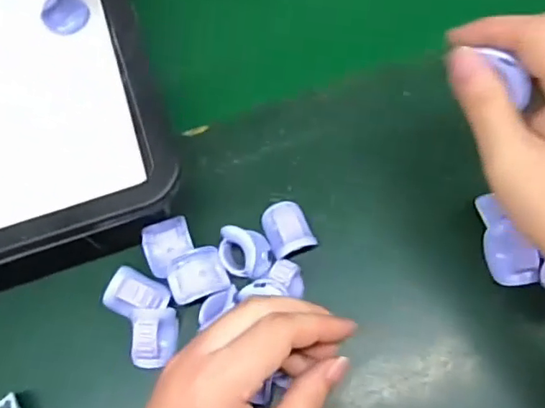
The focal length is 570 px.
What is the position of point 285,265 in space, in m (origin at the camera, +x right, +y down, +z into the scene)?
(0.009, 0.040, 0.364)

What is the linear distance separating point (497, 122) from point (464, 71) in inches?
1.42

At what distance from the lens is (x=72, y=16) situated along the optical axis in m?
0.464

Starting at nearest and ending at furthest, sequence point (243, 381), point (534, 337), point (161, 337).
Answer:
point (243, 381) < point (161, 337) < point (534, 337)

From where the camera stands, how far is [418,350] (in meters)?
0.454

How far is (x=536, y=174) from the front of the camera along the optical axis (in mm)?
269

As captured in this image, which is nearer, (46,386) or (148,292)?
(148,292)

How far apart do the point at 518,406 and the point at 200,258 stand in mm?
259

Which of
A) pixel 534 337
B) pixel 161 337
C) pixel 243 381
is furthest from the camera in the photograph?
pixel 534 337

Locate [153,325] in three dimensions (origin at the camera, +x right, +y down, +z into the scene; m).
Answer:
(-0.074, 0.075, 0.350)

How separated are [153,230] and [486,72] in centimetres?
22.8

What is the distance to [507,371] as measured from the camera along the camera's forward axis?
0.426 metres

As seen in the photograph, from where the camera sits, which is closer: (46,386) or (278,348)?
(278,348)

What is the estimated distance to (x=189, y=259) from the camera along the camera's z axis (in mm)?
375

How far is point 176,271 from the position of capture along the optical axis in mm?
374

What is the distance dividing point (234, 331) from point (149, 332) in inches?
3.16

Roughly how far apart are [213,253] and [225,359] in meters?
0.114

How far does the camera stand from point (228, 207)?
430 mm

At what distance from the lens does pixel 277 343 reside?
0.937ft

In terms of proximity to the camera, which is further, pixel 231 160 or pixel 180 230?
pixel 231 160

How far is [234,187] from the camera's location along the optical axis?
42.9 centimetres

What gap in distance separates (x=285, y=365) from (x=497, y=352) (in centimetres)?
19.6

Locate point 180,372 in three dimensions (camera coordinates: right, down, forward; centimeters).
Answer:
(-4.5, 8.2, 27.6)
